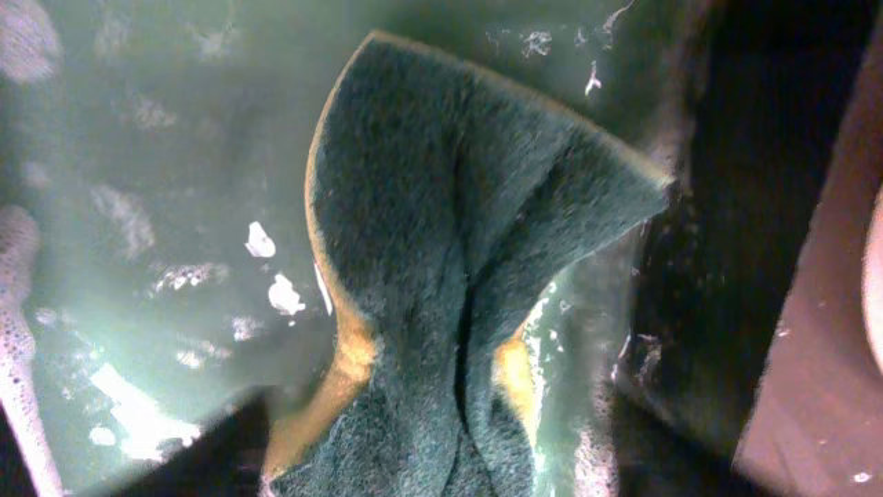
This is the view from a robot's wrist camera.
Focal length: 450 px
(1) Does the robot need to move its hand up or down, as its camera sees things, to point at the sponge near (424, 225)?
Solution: up
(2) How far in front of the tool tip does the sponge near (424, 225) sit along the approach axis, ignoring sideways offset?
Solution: 0.011 metres
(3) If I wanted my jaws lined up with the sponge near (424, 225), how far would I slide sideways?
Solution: left by 0.003 metres
